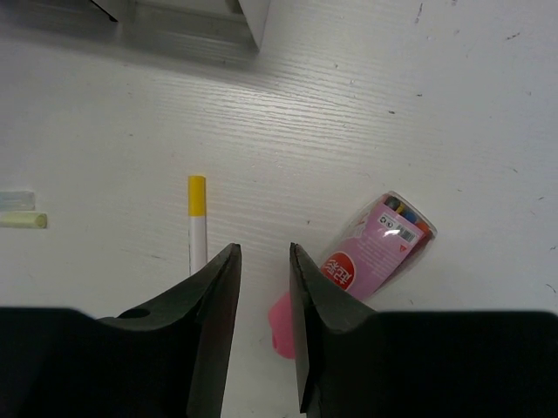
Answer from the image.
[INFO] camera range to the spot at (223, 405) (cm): 28
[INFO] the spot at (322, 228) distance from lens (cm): 26
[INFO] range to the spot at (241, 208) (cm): 26
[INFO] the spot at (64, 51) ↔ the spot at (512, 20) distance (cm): 33
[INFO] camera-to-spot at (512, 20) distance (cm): 23
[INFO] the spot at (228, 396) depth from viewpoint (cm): 28
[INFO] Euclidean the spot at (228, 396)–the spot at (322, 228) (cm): 16
